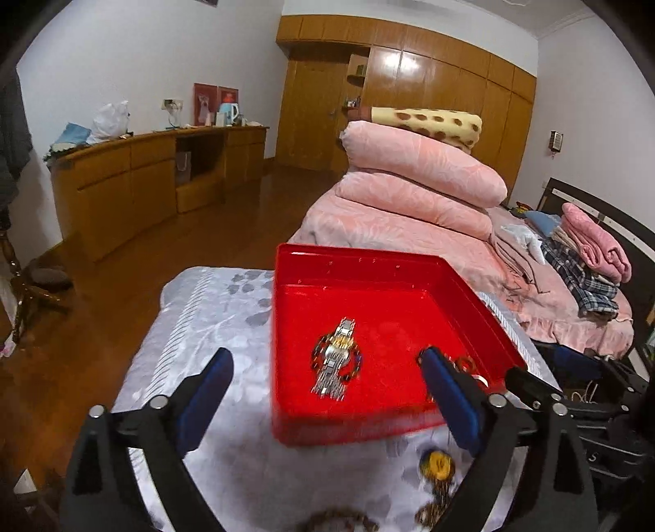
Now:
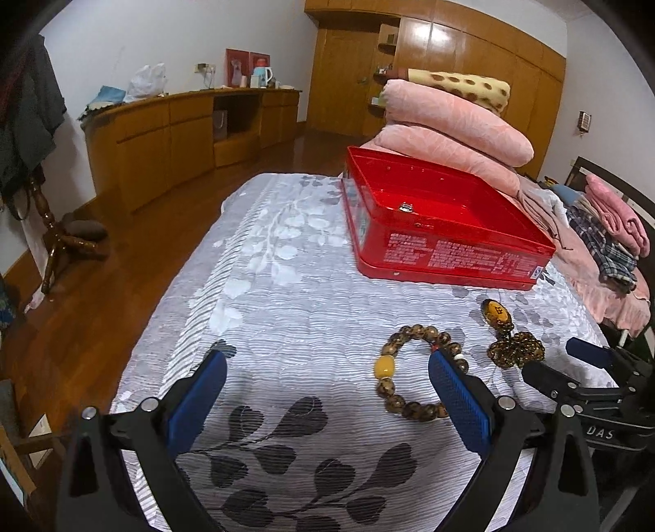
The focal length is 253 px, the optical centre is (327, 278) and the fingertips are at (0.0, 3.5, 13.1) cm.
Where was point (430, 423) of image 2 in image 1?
out of view
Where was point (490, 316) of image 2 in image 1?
[428, 472]
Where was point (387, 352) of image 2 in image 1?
out of view
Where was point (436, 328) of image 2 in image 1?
[352, 510]
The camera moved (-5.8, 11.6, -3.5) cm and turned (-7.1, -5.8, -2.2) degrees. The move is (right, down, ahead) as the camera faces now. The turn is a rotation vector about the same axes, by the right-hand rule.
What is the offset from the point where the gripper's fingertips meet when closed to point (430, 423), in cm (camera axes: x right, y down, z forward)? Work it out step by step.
Match in image 1: out of view, so can't triangulate
Depth ≈ 12.8 cm
Right of the camera ≈ 6.4 cm
Down from the camera ≈ 8.9 cm
Offset = (right, down, depth) − fingertips = (6.4, 8.9, 12.8) − (0.0, 3.5, 13.1) = (6.4, 5.4, -0.3) cm
Between the fingers? no
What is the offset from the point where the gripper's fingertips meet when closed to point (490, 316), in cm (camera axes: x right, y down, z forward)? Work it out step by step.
Match in image 1: (428, 472)
Lens distortion: too large to triangulate
Depth ≈ 20.0 cm
Right of the camera ≈ 15.3 cm
Down from the camera ≈ 3.6 cm
Offset = (right, down, depth) − fingertips = (15.3, 3.6, 20.0) − (0.0, 3.5, 13.1) = (15.3, 0.1, 6.9) cm
Between the fingers? no
